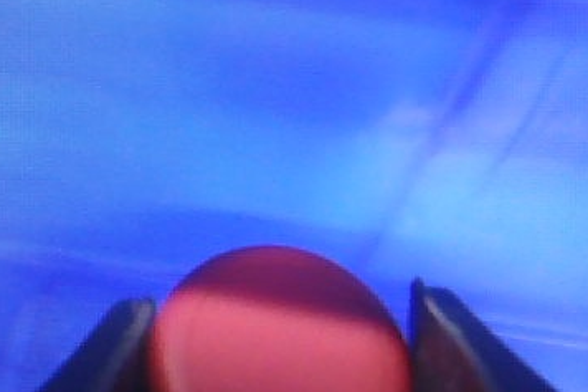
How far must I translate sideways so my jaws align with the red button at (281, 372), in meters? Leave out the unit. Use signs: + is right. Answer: -0.001
